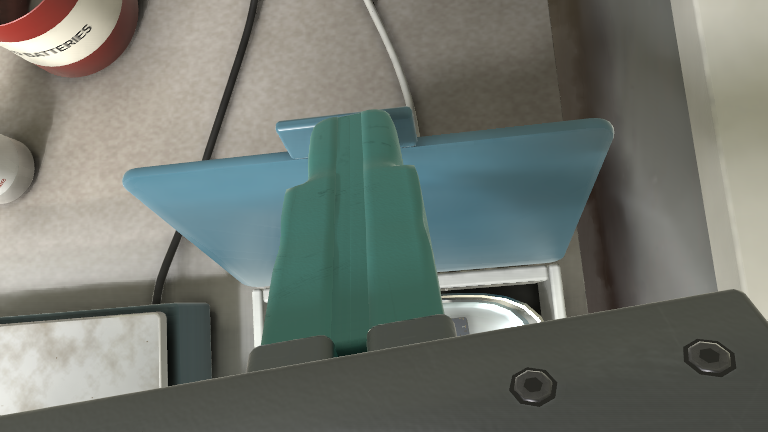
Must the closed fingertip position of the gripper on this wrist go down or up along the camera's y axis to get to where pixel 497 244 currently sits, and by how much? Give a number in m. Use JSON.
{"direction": "down", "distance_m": 0.027}

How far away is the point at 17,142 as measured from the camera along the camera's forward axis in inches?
17.04

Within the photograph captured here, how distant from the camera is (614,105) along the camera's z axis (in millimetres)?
414

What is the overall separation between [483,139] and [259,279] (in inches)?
6.14

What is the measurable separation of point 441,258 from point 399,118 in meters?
0.12

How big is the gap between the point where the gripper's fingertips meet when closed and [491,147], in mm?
49

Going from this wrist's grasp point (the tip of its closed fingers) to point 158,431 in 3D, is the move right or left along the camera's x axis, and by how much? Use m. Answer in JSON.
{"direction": "left", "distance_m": 0.019}

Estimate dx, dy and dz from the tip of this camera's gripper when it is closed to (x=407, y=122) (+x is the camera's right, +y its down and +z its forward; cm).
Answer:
(1.2, -1.2, 1.4)

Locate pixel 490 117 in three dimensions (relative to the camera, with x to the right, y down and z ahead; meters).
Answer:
(0.073, -0.068, 0.403)

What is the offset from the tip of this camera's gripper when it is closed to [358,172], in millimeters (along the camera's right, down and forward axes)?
(1, 5, -31)

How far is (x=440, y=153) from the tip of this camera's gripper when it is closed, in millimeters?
39

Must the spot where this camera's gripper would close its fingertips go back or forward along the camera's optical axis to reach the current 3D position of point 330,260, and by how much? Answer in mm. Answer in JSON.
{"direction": "back", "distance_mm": 54}

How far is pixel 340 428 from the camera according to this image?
0.200ft

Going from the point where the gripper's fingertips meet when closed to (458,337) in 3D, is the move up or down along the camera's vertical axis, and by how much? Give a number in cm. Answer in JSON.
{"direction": "down", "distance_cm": 2.8}

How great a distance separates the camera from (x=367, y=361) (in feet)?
0.22

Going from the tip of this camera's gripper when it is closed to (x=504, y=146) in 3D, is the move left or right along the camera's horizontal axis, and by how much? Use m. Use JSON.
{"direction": "right", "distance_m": 0.043}

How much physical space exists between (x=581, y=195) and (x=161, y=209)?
0.15 m

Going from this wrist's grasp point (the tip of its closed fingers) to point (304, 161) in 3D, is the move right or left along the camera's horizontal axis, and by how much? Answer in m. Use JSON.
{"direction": "left", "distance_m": 0.019}

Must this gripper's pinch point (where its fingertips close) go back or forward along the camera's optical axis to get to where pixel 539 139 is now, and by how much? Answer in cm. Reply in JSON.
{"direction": "forward", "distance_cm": 2.6}

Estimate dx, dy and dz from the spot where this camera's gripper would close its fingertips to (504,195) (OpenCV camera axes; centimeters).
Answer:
(5.0, 0.7, 6.1)
